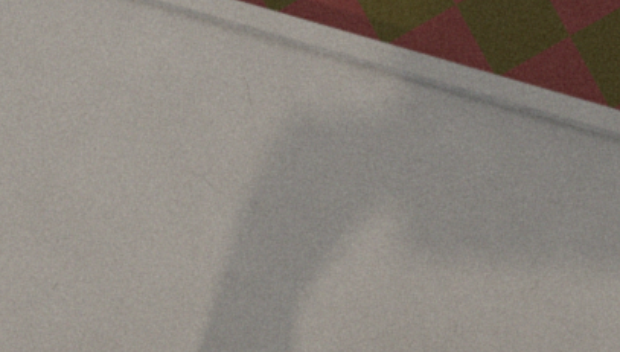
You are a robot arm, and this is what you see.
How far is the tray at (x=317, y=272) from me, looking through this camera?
roughly 14.5 cm
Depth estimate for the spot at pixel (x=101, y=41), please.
roughly 15.8 cm
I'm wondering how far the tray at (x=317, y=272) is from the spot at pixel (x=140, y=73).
roughly 5.9 cm
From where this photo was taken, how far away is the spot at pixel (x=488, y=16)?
roughly 14.1 cm
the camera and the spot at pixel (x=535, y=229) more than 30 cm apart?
nope
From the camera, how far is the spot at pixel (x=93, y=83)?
roughly 15.8 cm
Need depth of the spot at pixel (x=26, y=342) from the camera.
roughly 16.0 cm
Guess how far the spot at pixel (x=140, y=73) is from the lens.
roughly 15.6 cm
